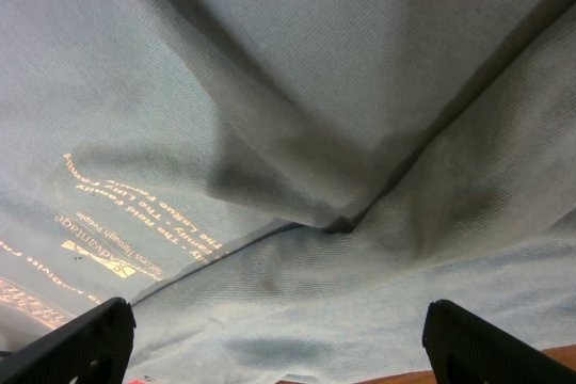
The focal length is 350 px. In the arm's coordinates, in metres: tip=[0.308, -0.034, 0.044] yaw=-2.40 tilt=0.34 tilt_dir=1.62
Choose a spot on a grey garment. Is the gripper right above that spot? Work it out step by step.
Grey garment: at (401, 123)
Spot straight below the gripper: (307, 202)
Offset right in the picture ≈ 0.027 m
Offset up in the picture ≈ 0.036 m
Picture right, in the arm's axes = (cos(yaw), sin(yaw)) = (cos(-2.40), sin(-2.40)) = (-0.737, -0.675)
Picture up, in the arm's axes = (-sin(yaw), cos(yaw)) = (0.675, -0.737)
Move = offset right · picture right + offset up · picture up = 0.027 · (-0.737, -0.675) + 0.036 · (0.675, -0.737) = (0.004, -0.045) m
New position = tip + move = (0.308, -0.034) + (0.004, -0.045) = (0.312, -0.079) m
Distance to move = √(0.004² + (-0.045)²) = 0.045 m
Lined up (within 0.02 m)? 0.045 ≥ 0.02, so no
